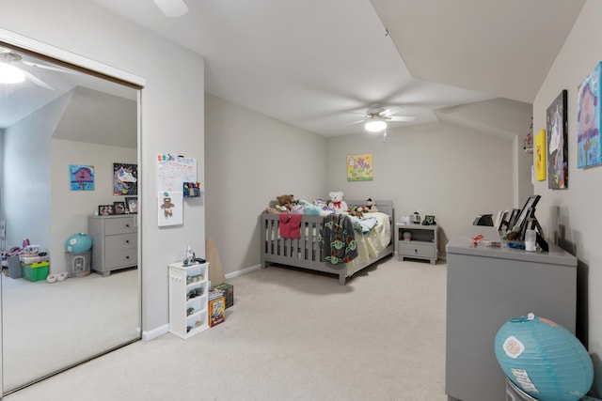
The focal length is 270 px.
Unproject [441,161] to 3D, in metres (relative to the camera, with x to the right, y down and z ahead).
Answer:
(2.51, -0.69, 4.90)

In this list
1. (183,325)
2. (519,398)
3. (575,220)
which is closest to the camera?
(519,398)

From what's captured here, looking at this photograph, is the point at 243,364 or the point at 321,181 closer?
the point at 243,364

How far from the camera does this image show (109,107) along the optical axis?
7.00 feet

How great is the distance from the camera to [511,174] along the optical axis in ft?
14.2

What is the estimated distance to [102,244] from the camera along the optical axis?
85.7 inches

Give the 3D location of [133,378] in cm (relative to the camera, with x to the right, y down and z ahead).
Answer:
(-106, 112, 173)

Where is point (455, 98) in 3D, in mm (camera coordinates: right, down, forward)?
(2067, -1370, 3664)

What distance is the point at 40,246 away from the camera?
6.16ft

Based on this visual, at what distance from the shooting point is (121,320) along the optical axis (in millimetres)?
2215

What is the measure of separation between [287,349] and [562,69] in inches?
98.4

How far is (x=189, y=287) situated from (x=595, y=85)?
2.67 m

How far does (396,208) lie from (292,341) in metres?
3.85

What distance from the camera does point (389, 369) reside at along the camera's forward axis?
1.81m

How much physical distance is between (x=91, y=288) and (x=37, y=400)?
0.77 meters

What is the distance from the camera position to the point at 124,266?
2.23m

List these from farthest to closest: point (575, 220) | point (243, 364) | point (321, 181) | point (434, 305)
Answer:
1. point (321, 181)
2. point (434, 305)
3. point (243, 364)
4. point (575, 220)

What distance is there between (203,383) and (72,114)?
2.07m

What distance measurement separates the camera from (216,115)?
12.0ft

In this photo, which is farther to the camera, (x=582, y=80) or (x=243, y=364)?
(x=243, y=364)

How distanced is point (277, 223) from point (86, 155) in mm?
2578

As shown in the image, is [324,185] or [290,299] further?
[324,185]

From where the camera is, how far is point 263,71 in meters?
2.93
